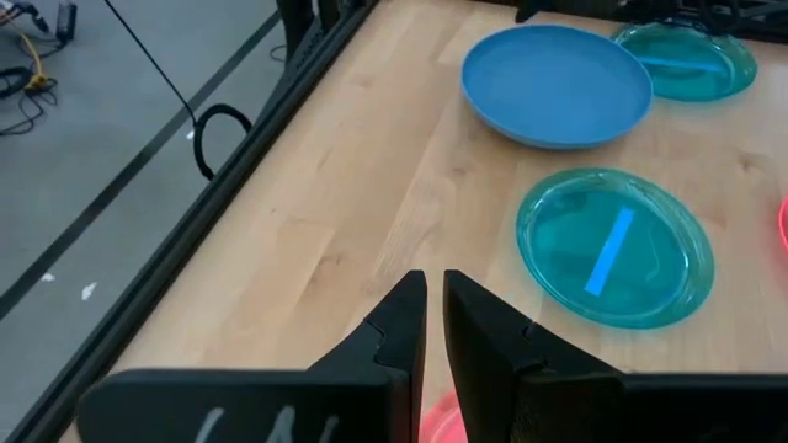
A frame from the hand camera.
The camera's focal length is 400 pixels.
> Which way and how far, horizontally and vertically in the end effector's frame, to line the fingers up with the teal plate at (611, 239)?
Right: 17.6 centimetres and down: 7.4 centimetres.
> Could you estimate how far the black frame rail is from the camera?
27.7 centimetres.
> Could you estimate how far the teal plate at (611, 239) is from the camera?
34.7 centimetres.
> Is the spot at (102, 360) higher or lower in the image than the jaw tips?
Lower.
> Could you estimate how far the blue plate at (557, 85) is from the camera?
45.5 centimetres.
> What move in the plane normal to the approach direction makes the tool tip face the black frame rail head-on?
Left: 25.6 centimetres and down: 16.6 centimetres.
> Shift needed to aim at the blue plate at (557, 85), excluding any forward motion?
Right: 17.1 centimetres and up: 5.1 centimetres.
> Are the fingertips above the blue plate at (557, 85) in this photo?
No.
